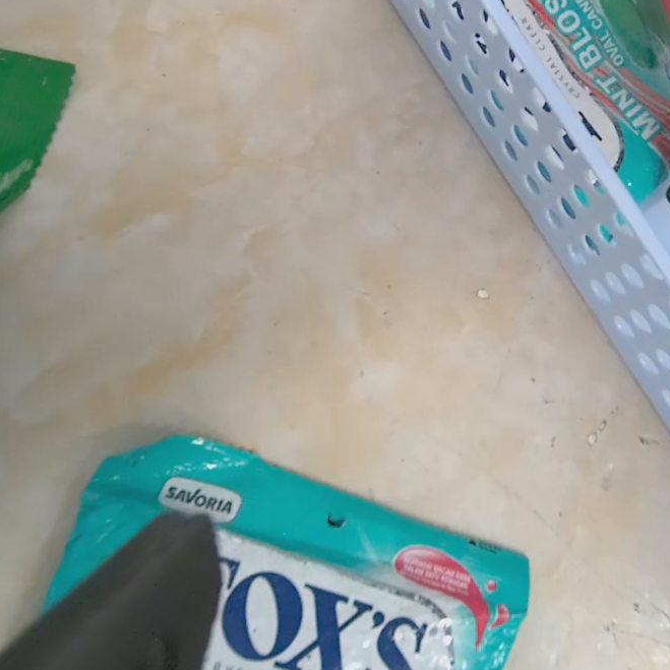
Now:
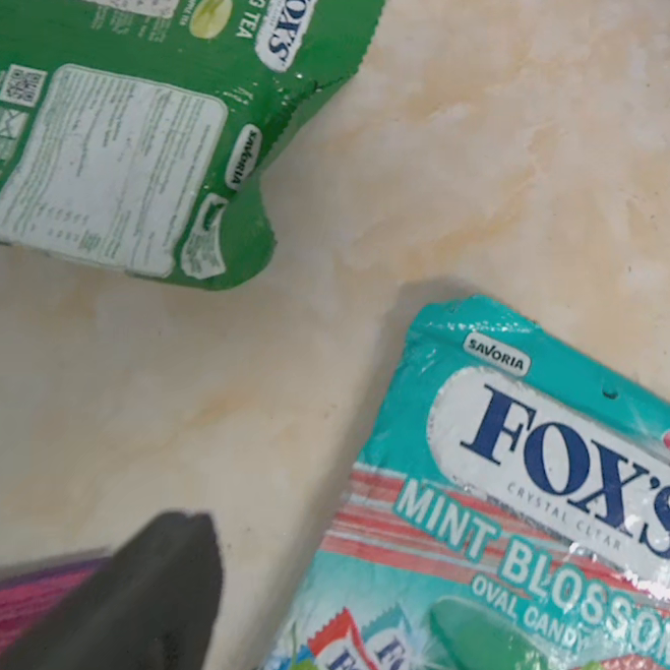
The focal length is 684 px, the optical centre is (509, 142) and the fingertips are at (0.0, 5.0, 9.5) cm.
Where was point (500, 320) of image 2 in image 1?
[206, 458]
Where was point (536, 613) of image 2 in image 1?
out of view
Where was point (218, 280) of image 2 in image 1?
out of view
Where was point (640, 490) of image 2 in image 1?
[361, 631]
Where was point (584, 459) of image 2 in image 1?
[296, 609]
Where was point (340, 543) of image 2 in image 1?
out of view
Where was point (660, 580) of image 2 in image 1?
out of view
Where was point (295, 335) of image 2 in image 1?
out of view
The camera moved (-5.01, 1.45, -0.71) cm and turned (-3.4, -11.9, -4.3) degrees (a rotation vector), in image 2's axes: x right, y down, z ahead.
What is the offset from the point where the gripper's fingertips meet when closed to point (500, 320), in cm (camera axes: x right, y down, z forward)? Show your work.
Same point in image 1: (206, 458)
Lens distortion: small
With the camera's turn undone = (206, 458) rotated by (3.4, 11.9, 4.3) degrees = (350, 375)
Shift in x = 350 - 500 = -150 px
Pixels from centre = 350 - 509 = -159 px
Depth = (focal length * move right - pixels from centre * move ahead) / shift = (684 * (-5.01) - (-159) * (-0.71)) / (-150) = (-3426.84 - 112.89) / (-150) = -3539.73 / (-150) = 23.6 cm
Right of the camera ~ -0.3 cm
Down from the camera ~ 5.7 cm
Offset = (right, down, depth) - fingertips = (-0.3, 5.7, 23.6) - (0.0, 5.0, 9.5) = (-0.3, 0.7, 14.1) cm
Between the fingers? no
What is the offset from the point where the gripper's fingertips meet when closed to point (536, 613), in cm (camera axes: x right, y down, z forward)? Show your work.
Same point in image 1: out of view, so can't triangulate
Estimated depth ~ 20.3 cm
Right of the camera ~ 0.8 cm
Down from the camera ~ 13.1 cm
Offset = (right, down, depth) - fingertips = (0.8, 13.1, 20.3) - (0.0, 5.0, 9.5) = (0.8, 8.1, 10.8) cm
Between the fingers? no
